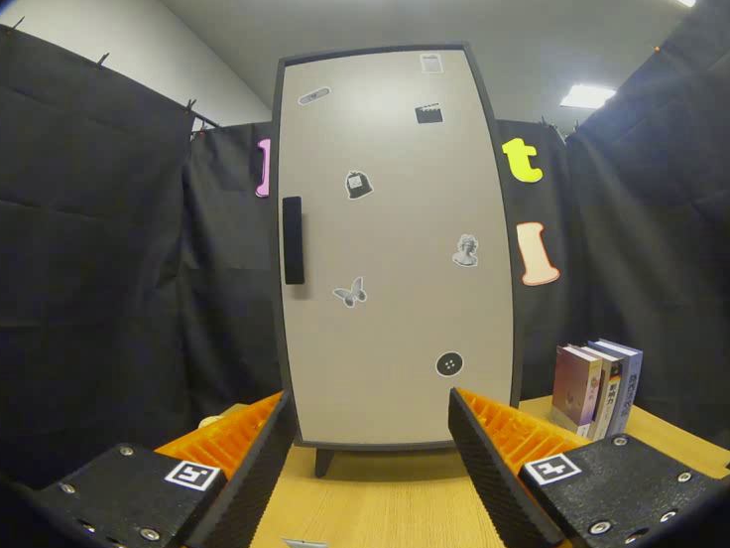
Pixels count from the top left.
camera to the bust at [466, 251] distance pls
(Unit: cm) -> I'd estimate 47 cm.
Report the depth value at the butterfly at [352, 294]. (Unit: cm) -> The depth is 48 cm.
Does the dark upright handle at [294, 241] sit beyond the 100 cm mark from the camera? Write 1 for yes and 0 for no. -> 0
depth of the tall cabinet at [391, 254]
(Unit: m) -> Roughly 0.48 m.
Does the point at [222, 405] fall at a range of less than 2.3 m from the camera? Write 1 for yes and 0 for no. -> 1
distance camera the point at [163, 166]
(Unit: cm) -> 109 cm from the camera.
